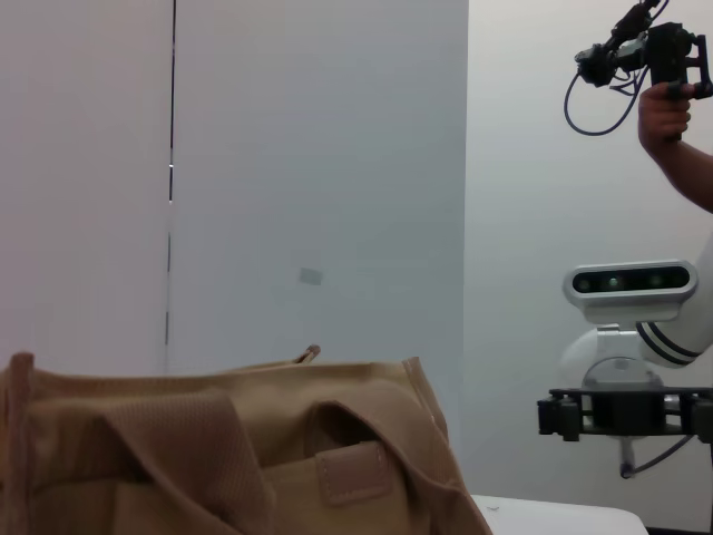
what is distance of the spot at pixel (570, 25) to the camera
Give it in m. Format: JSON
=> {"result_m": 1.75}
What's the range from the camera to the spot at pixel (506, 392) (m)? Format: JSON
=> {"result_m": 1.83}
the spot at pixel (489, 263) vs the spot at pixel (238, 291), which is further away
Format: JSON
=> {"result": "spot at pixel (489, 263)"}
How far is the spot at pixel (567, 479) from me, looking through this camera (m)? Format: JSON
=> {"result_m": 1.81}
